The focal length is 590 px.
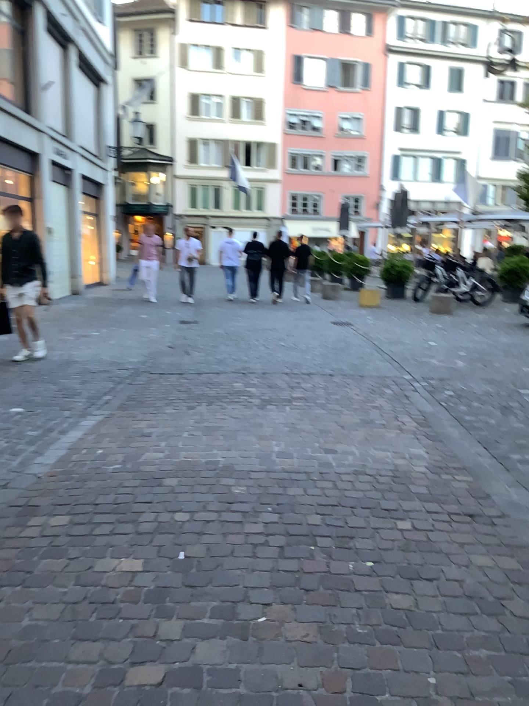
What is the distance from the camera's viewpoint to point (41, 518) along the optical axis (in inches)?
114

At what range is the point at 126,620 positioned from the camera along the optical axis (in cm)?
205

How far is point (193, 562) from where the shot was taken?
7.98ft

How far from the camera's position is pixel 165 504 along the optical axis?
3008 mm

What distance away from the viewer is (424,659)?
1.88 m

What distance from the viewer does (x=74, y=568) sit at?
2412 mm

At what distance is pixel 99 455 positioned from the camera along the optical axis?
149 inches

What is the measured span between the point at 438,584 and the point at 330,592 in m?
0.44

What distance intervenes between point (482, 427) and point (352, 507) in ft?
6.50

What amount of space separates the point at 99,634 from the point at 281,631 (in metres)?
0.61

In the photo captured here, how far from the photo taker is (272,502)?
119 inches

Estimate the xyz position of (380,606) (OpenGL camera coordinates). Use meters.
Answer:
(0.43, -0.95, -2.15)

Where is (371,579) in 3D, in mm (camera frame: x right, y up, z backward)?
(429, -923, -2326)

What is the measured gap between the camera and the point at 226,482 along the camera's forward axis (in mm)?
3293

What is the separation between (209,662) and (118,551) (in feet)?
2.73

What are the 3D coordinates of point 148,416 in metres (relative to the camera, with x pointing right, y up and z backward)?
(-0.90, -0.56, -4.60)
